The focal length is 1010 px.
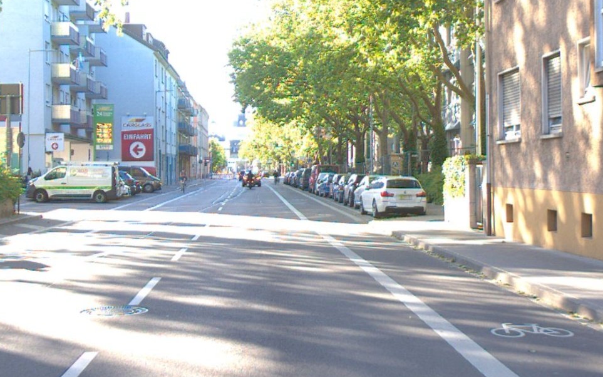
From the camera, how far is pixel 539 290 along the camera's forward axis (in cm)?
1283

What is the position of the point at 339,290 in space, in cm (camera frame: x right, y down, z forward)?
(49, 123, 1278)

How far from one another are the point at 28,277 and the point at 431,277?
5.70 meters

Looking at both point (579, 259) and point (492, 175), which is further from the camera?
point (492, 175)

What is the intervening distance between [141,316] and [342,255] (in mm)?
8143

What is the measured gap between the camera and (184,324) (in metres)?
9.94

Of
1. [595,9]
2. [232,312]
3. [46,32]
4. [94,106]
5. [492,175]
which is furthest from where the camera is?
[94,106]

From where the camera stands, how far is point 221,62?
70796mm

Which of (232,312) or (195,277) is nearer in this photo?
(232,312)

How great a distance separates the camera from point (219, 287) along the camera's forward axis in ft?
42.5

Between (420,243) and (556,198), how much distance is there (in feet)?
13.0

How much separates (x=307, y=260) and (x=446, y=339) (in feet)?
26.2

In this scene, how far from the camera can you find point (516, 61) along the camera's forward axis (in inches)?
825

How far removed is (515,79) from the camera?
21.4 meters

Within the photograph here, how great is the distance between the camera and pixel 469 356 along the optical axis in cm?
835

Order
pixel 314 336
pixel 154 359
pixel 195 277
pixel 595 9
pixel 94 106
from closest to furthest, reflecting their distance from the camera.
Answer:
pixel 154 359 → pixel 314 336 → pixel 195 277 → pixel 595 9 → pixel 94 106

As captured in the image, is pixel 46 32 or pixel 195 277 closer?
pixel 195 277

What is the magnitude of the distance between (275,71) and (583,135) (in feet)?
181

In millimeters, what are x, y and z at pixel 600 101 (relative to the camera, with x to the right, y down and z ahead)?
(4753, -1314, 16015)

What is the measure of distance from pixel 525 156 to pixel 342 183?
32.5 m

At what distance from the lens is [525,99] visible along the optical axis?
2032 centimetres

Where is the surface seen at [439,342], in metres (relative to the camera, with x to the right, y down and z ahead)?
(1.23, 1.31, 8.99)

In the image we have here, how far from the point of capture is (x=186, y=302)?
37.9 ft
